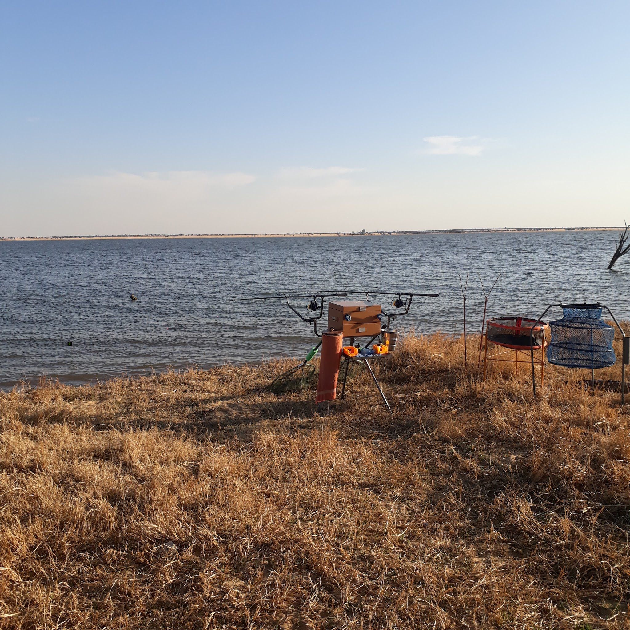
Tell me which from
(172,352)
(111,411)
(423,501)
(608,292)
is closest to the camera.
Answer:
(423,501)

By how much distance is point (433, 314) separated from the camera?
18.4m

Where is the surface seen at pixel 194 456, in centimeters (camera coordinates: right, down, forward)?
(-116, 137, 446)

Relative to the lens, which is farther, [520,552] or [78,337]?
[78,337]

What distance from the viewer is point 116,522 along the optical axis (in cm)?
332

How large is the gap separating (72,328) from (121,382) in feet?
31.9

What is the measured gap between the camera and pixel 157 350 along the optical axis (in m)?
13.6

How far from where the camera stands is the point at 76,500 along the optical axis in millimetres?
3479

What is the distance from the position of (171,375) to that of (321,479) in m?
5.92

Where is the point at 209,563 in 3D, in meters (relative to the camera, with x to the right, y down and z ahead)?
(-0.67, 1.57, 2.91)

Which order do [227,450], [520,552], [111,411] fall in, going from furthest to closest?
[111,411]
[227,450]
[520,552]

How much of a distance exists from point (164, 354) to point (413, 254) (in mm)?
57109

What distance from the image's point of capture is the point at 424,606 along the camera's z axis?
103 inches

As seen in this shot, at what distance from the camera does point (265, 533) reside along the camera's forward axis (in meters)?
3.24

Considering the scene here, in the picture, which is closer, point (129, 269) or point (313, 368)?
point (313, 368)

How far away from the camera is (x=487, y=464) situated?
170 inches

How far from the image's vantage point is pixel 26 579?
2.84 metres

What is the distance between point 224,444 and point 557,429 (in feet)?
11.4

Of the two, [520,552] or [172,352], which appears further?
[172,352]

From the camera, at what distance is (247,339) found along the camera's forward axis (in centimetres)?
1483

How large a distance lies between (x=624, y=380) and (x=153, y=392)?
689 centimetres

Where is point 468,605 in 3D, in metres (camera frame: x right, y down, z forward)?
(0.88, 1.67, 2.65)

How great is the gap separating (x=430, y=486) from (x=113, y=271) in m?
47.3
